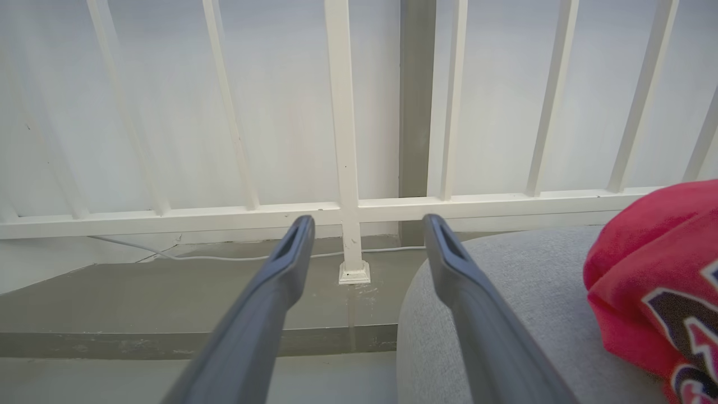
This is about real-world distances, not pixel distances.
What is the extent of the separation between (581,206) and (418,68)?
18.91 inches

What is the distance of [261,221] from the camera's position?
0.581 m

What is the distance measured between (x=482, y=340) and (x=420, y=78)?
0.692 meters

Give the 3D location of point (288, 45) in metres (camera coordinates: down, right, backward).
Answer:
(-0.380, -0.173, -0.672)

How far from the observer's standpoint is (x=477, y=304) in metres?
0.070

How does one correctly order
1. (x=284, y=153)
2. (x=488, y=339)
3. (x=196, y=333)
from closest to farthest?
1. (x=488, y=339)
2. (x=196, y=333)
3. (x=284, y=153)

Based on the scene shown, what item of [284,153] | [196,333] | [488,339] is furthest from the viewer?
[284,153]

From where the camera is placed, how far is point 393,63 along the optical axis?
69.4cm

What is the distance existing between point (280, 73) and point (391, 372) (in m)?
0.721

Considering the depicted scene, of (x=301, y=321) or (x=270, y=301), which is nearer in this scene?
(x=270, y=301)

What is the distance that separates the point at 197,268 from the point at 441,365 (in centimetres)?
70.4

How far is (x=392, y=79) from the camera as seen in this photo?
27.98 inches

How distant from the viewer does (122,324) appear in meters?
0.549

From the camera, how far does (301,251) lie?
0.090 meters

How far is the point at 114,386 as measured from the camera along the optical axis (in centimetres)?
49.6

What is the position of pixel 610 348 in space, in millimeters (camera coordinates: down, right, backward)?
(82, 138, -143)

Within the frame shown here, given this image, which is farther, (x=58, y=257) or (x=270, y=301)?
(x=58, y=257)

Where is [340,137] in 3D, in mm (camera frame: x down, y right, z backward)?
(-119, -34, -527)

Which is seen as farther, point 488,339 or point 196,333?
point 196,333

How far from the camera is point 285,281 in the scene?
81 millimetres

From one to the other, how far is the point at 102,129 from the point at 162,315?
1.733 feet

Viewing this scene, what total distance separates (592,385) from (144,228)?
29.19 inches

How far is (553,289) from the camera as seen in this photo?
0.686ft
